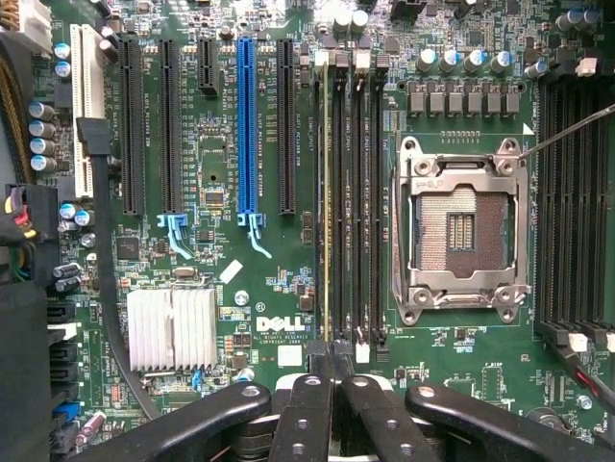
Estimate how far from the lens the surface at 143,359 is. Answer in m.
about 0.200 m
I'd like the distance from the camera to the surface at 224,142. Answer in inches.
about 8.1 in
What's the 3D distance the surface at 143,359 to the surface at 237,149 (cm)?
about 12.2 cm
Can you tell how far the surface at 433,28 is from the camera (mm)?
about 206 mm
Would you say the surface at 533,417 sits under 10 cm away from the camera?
no
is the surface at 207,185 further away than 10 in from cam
no
